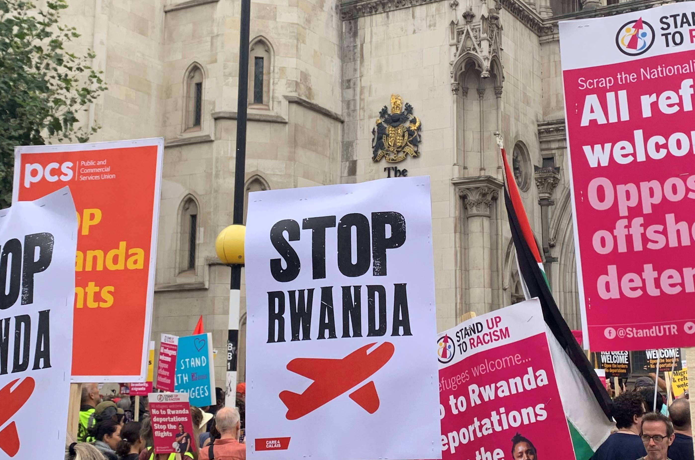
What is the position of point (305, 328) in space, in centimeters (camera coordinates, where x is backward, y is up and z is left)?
(-439, -46, 20)

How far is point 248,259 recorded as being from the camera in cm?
455

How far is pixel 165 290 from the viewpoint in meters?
19.8

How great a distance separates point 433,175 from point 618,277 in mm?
16212

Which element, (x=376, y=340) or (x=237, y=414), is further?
(x=237, y=414)

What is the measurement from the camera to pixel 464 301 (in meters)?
19.4

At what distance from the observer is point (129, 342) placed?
5621 millimetres

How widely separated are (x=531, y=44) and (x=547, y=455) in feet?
60.9

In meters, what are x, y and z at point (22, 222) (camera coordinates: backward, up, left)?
(-3.99, 0.03, 1.35)

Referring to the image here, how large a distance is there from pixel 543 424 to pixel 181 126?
16716mm

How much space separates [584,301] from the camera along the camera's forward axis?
3889 mm

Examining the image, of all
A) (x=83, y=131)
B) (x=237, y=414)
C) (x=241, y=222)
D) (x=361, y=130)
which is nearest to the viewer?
(x=237, y=414)

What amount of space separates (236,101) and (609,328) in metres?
16.8

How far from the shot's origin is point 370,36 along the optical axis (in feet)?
70.9

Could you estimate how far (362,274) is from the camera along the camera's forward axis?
4372 millimetres

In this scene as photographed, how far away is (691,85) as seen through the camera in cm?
396

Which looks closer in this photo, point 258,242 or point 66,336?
point 66,336

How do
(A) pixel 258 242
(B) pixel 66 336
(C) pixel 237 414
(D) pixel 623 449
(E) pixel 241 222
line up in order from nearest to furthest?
(B) pixel 66 336, (A) pixel 258 242, (D) pixel 623 449, (C) pixel 237 414, (E) pixel 241 222

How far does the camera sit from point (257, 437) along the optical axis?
4.30 meters

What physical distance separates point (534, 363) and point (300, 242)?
1.39 metres

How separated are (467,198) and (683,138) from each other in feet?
52.0

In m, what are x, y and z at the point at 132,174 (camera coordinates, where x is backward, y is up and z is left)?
(-6.23, 0.36, 1.40)

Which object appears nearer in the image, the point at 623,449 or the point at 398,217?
the point at 398,217
